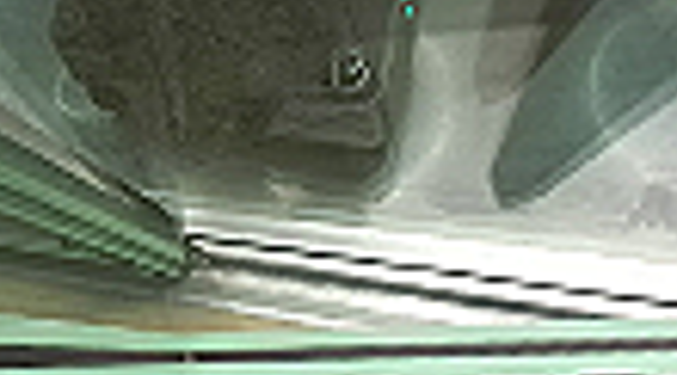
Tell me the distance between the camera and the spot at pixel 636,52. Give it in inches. 7.8
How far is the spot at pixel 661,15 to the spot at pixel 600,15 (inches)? 0.8
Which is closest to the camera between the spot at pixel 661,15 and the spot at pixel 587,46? spot at pixel 661,15
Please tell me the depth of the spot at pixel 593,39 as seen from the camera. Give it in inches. 8.3
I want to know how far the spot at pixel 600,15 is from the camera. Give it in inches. 7.9
